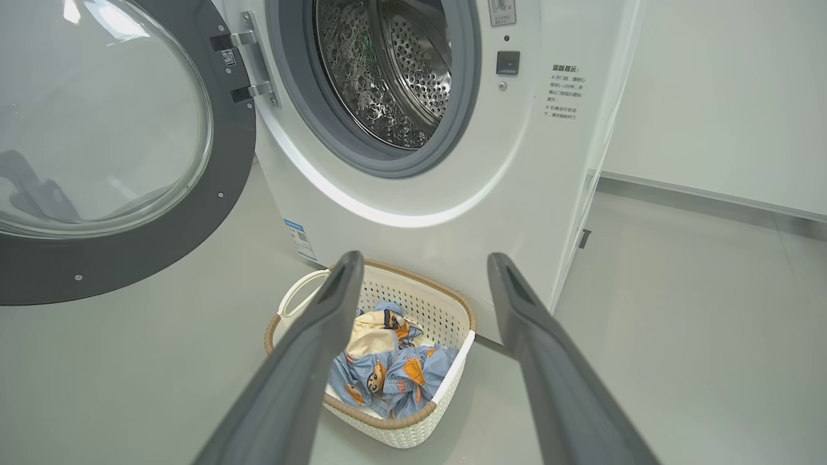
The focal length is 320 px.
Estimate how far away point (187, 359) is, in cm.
59.0
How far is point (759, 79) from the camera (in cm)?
62.3
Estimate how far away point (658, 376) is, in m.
0.50
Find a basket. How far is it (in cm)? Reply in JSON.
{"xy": [393, 439], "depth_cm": 40.5}
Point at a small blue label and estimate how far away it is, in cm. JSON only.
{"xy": [299, 236], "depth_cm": 70.4}
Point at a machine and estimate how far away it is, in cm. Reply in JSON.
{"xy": [534, 172], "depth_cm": 33.6}
